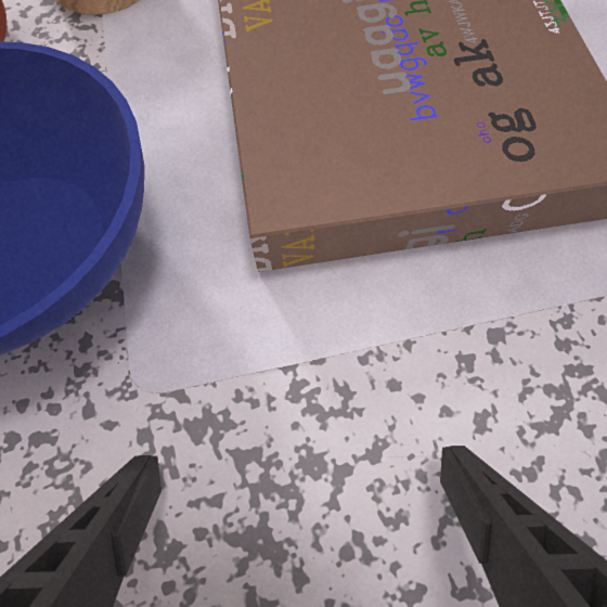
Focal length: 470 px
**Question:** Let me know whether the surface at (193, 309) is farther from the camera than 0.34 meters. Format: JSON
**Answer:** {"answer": false}

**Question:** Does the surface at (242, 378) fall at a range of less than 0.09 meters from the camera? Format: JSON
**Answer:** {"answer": false}

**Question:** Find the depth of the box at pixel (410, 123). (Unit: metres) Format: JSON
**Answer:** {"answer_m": 0.156}

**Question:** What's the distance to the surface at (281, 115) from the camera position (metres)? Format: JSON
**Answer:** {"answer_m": 0.158}

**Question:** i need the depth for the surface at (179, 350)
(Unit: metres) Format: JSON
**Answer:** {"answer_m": 0.151}

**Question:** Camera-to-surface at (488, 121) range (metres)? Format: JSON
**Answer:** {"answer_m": 0.155}

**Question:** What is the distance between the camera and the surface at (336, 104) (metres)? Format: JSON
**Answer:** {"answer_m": 0.159}

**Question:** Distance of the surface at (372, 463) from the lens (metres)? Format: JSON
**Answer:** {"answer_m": 0.137}

